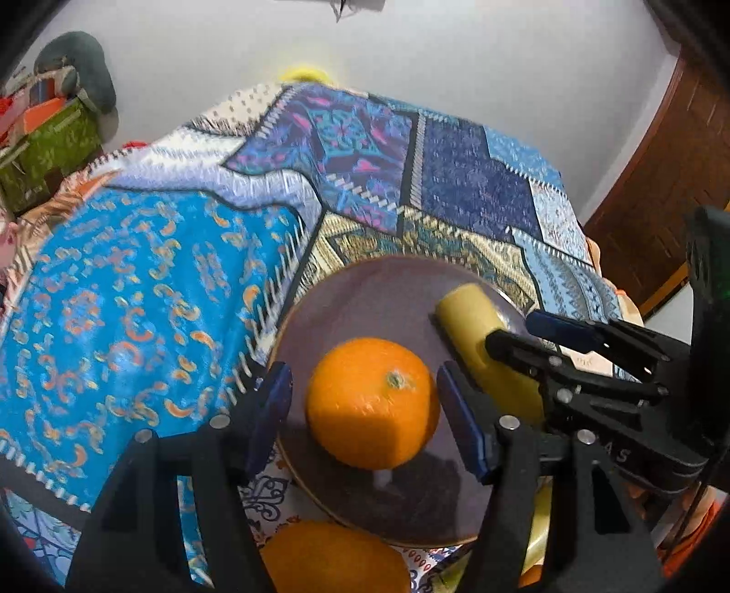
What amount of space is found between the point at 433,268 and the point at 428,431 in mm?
129

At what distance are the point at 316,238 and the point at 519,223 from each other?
0.914 feet

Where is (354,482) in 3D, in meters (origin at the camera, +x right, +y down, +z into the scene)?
(-0.006, 0.093, 0.119)

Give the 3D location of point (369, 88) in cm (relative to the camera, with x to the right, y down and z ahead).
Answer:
(1.6, -84.7, 92.1)

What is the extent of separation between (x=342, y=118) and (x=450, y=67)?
3.236ft

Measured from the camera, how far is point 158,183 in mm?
188

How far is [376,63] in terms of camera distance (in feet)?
2.710

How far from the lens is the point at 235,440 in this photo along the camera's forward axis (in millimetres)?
63

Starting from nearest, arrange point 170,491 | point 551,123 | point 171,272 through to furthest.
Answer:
point 170,491 → point 171,272 → point 551,123

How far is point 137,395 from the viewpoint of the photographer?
0.102 m

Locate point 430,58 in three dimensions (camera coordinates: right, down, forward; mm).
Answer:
(267, -966, 815)

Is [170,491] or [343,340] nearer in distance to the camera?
[170,491]

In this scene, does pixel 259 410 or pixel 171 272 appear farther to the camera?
pixel 171 272

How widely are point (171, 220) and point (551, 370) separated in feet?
0.789

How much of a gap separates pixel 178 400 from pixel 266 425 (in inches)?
3.10

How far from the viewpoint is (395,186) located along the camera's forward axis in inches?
11.93

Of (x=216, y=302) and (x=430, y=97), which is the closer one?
(x=216, y=302)

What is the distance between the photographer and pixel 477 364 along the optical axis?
0.157 metres

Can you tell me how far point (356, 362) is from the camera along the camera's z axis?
0.377ft

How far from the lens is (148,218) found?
153mm

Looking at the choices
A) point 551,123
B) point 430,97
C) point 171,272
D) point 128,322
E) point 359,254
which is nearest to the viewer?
point 128,322

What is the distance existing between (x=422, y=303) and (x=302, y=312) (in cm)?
8.4

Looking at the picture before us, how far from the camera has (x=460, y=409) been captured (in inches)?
3.33
